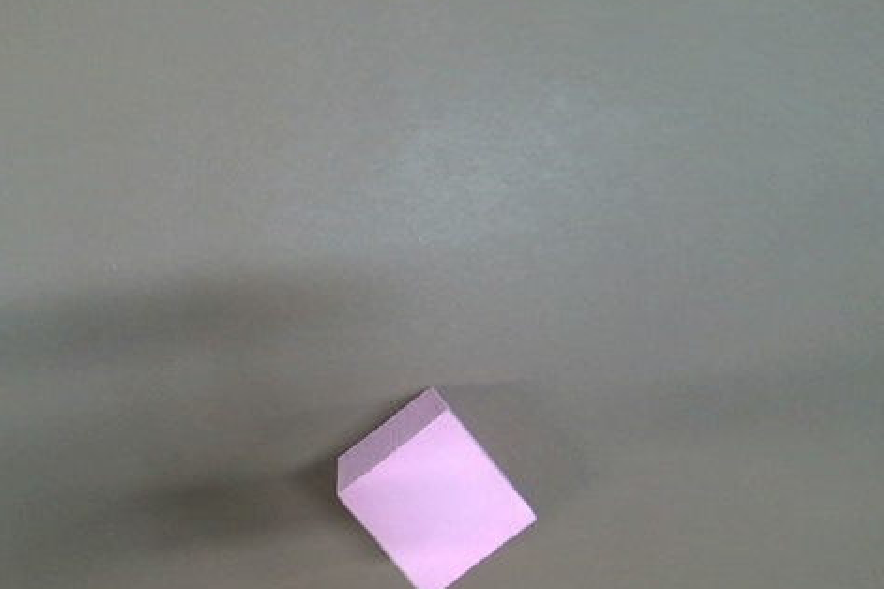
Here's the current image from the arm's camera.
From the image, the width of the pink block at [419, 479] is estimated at two inches.
